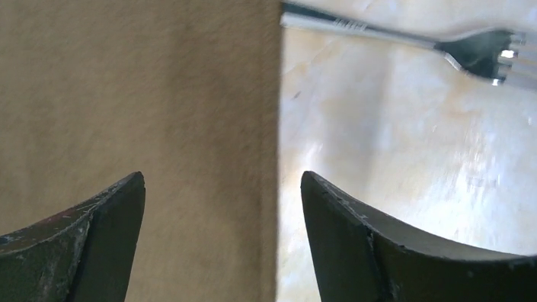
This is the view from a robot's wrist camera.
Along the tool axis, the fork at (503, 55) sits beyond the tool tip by 4.5 cm.
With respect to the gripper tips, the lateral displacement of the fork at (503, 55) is 13.1 cm right.
